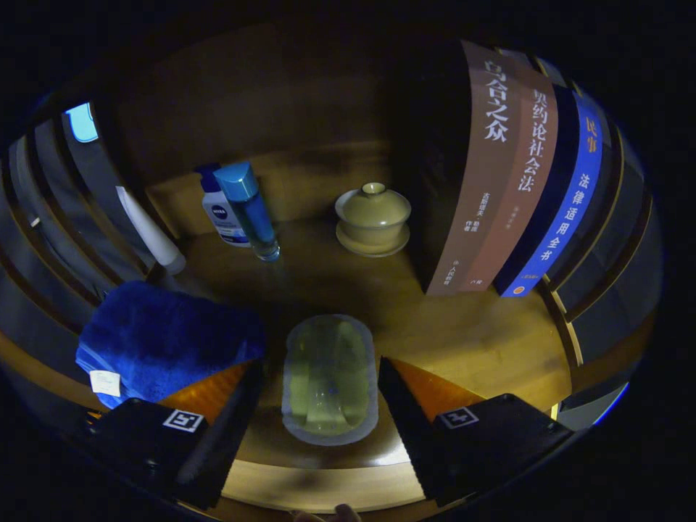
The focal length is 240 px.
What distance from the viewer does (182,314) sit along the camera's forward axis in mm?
156

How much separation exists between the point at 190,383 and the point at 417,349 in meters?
0.190

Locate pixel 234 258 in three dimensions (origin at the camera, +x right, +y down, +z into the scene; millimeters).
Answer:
(-147, -5, 284)

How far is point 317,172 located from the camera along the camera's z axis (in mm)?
273

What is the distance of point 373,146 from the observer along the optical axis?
248 millimetres

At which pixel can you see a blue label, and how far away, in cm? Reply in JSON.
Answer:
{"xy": [219, 209], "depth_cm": 24.1}

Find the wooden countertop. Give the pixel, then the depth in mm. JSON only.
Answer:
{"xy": [476, 337], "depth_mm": 194}

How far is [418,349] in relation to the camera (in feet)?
0.632

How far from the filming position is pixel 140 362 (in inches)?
4.66

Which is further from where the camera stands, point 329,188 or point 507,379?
point 329,188

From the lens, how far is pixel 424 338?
0.200m

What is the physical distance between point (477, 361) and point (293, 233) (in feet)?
0.903

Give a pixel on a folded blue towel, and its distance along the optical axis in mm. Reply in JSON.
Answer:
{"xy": [164, 337], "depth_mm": 139}

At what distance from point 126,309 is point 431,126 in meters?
0.327

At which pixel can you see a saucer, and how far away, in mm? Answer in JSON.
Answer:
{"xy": [373, 251], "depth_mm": 259}

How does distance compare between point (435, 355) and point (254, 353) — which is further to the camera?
point (435, 355)

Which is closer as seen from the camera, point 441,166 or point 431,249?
point 441,166

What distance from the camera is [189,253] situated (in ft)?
0.981

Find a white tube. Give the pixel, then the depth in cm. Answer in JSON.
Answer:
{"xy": [150, 228], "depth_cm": 21.2}

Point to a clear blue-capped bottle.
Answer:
[250,209]

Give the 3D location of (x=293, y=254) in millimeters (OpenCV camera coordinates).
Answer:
(-65, -9, 282)

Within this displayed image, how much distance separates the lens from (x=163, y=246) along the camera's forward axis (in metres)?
0.240

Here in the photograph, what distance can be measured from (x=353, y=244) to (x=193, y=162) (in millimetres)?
239
